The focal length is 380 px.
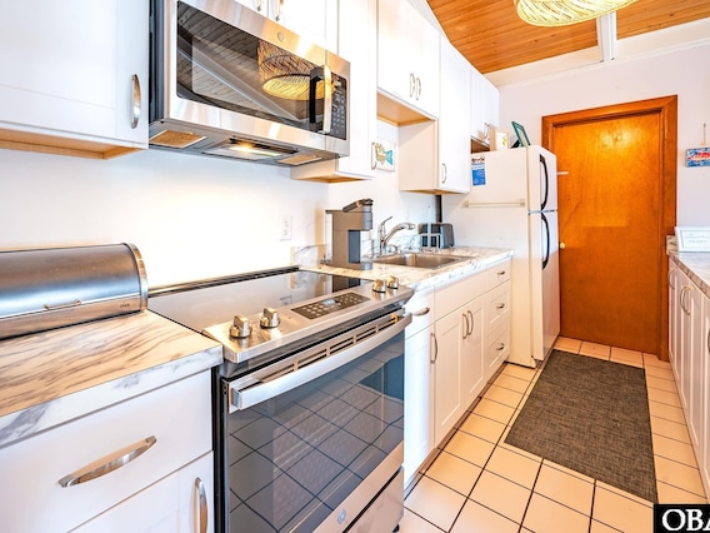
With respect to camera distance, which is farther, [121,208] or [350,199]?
[350,199]

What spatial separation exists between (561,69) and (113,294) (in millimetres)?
3620

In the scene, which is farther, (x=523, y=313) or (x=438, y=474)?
(x=523, y=313)

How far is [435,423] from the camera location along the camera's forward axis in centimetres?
171

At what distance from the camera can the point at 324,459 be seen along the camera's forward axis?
41.9 inches

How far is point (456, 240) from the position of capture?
10.0ft

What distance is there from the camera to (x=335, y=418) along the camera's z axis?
3.57 ft

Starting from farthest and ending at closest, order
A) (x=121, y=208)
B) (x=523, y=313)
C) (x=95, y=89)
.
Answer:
(x=523, y=313), (x=121, y=208), (x=95, y=89)

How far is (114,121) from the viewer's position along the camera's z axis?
0.94m

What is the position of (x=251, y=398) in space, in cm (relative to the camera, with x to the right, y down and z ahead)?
(-22, 28, 81)

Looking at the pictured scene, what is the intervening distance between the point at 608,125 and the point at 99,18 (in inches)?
137

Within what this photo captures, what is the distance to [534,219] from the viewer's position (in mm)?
2693

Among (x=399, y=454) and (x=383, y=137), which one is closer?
(x=399, y=454)

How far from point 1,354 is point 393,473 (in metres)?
1.18

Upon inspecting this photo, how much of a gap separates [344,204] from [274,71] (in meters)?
0.94

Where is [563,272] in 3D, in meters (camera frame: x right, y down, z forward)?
(1.83, 0.05, 3.42)

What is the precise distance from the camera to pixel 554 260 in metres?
3.15

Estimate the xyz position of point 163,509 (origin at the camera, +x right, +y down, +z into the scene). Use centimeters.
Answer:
(-36, 46, 73)

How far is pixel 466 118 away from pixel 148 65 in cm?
228

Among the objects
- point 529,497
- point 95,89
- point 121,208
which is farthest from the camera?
point 529,497

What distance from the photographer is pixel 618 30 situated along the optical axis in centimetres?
281

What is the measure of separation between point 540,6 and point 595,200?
6.81 feet

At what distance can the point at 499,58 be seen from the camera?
127 inches
